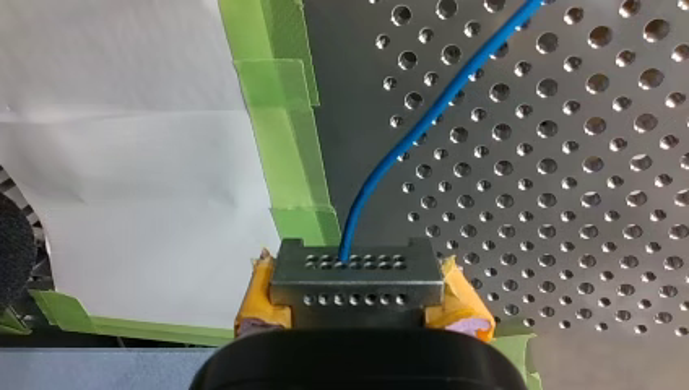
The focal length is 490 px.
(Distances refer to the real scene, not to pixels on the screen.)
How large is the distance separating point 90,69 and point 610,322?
34.3 centimetres

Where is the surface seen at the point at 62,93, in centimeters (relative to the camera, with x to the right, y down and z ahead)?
(-18.2, -7.4, 31.5)

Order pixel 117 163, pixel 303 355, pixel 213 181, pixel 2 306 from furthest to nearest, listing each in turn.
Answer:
pixel 2 306
pixel 117 163
pixel 213 181
pixel 303 355

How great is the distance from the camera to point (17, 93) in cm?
33.5

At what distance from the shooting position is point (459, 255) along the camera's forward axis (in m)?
0.29

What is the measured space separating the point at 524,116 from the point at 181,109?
7.50 inches

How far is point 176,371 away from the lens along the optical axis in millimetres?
449

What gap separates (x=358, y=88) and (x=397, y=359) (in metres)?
0.19

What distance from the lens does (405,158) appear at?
0.864 ft

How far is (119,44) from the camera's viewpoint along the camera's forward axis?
27.6 cm

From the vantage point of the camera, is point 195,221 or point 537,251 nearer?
point 537,251

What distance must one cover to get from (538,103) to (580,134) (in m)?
0.03

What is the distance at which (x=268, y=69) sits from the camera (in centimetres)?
25.5

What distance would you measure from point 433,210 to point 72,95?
0.24 meters

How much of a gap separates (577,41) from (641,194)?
0.08 m

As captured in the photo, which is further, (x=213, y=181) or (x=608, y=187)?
(x=213, y=181)

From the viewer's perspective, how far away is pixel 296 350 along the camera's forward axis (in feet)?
0.27

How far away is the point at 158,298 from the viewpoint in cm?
41.6

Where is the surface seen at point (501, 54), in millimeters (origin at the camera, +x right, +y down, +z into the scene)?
(69, -69, 220)

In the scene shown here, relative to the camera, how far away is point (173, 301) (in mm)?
411

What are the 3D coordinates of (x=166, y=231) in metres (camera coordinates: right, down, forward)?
(-0.132, 0.017, 0.359)

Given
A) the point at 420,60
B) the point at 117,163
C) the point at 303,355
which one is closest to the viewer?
the point at 303,355

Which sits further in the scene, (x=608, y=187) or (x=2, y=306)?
(x=2, y=306)
